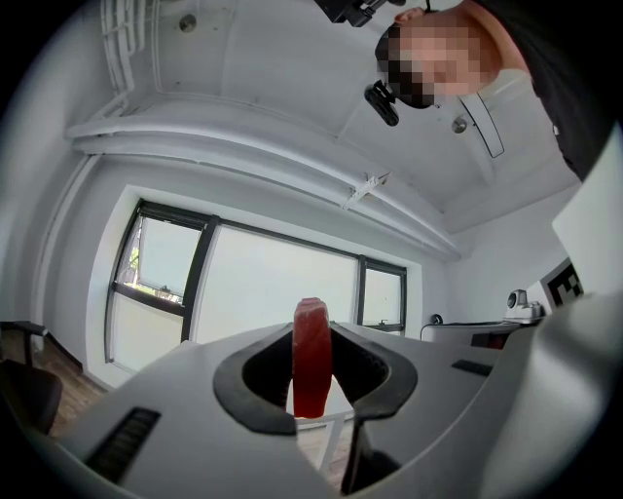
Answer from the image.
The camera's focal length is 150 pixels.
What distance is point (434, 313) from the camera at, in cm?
170.9 centimeters

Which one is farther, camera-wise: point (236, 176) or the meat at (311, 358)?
point (236, 176)

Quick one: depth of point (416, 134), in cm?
117.8 centimeters

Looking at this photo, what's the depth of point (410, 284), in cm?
184.7 centimeters

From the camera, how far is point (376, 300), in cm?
170.4 centimeters

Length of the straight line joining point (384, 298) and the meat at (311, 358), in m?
2.019 meters

